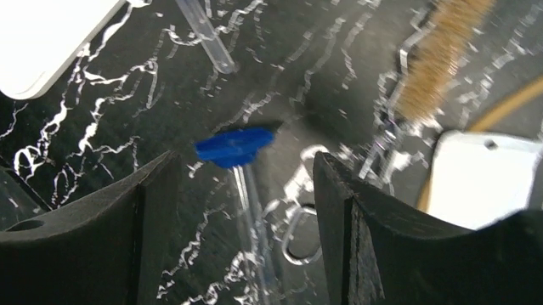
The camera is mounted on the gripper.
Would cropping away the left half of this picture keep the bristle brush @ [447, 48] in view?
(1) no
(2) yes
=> (2)
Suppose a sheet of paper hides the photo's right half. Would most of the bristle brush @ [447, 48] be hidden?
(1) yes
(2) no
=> (1)
